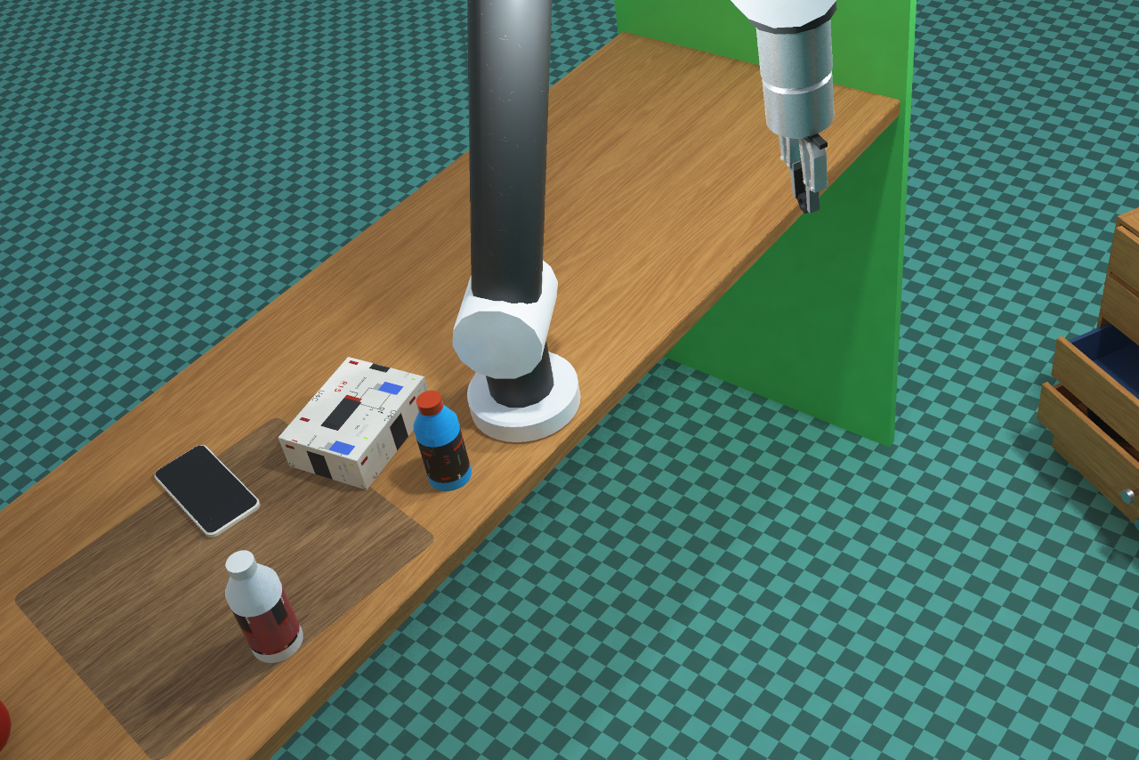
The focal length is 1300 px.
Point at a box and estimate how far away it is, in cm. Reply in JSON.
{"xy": [354, 423], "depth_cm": 162.0}
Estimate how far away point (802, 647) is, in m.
2.30
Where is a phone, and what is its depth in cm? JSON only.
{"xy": [206, 490], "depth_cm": 163.1}
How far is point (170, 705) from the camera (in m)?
1.41
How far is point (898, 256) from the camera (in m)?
2.30
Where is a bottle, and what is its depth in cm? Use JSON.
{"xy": [262, 609], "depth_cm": 137.1}
